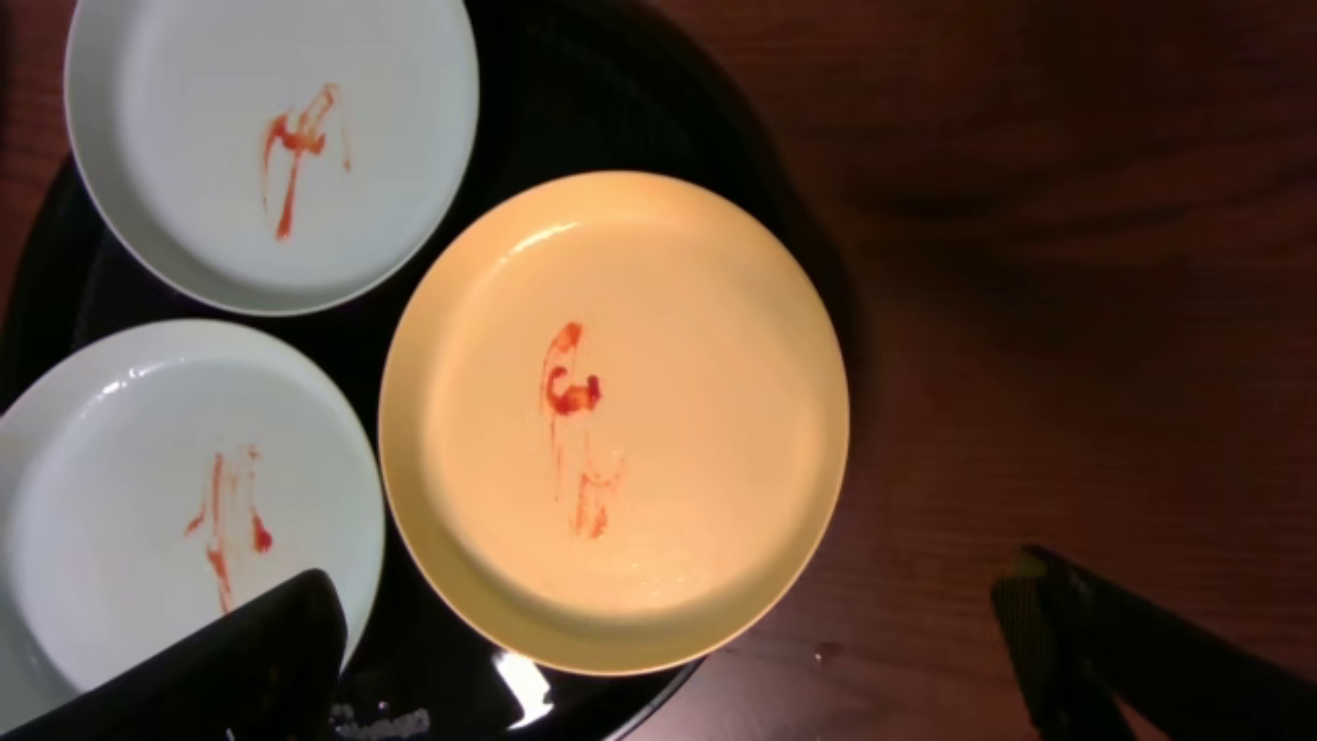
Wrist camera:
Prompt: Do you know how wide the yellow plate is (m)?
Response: 0.18

